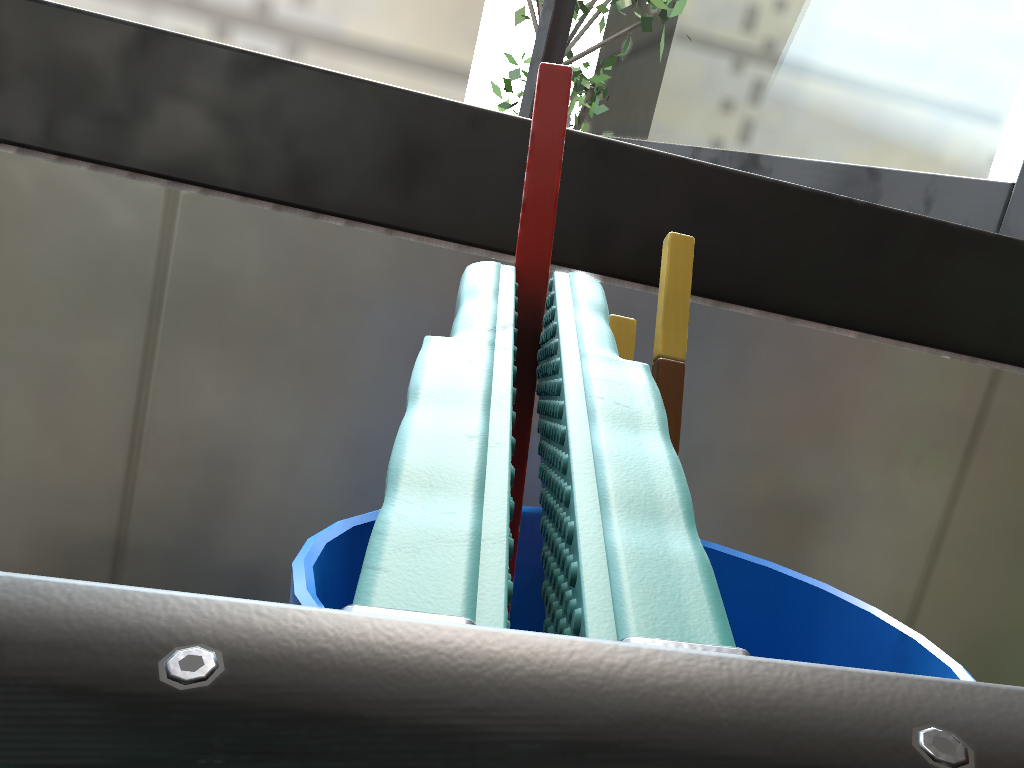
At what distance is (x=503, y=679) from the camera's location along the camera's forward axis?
0.074 meters

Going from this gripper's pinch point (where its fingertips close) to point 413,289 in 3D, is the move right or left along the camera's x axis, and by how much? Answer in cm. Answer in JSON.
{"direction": "left", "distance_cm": 3.7}

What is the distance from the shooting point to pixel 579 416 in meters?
0.141

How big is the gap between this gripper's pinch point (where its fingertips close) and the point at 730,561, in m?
0.087

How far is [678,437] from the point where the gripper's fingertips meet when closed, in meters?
0.063

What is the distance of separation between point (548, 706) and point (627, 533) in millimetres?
43

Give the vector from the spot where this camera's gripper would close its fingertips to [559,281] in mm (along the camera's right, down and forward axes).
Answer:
(7, -7, -11)

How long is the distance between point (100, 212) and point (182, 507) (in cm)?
10.4

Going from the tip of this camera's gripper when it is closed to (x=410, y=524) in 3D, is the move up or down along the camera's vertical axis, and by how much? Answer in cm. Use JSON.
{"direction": "down", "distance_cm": 3.1}

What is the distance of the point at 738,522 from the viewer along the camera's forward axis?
35.7 cm

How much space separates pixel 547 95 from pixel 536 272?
0.139 feet

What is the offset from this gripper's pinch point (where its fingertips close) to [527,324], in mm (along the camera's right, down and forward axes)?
(0, 1, 2)

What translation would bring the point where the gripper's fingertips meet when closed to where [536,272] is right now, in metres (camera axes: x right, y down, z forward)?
(0.002, -0.011, 0.004)

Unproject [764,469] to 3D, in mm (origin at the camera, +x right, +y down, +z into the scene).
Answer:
(95, 32, 353)

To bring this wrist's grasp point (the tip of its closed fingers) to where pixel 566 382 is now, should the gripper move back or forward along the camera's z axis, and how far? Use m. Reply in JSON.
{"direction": "back", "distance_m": 0.056}

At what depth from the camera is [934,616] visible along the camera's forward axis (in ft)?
1.238

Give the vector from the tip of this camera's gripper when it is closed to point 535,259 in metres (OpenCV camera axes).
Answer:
(0.002, -0.014, 0.005)

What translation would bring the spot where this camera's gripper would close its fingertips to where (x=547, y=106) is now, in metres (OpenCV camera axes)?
(0.005, -0.050, 0.010)

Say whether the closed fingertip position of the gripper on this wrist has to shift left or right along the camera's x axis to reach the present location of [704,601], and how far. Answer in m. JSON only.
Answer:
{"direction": "right", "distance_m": 0.018}
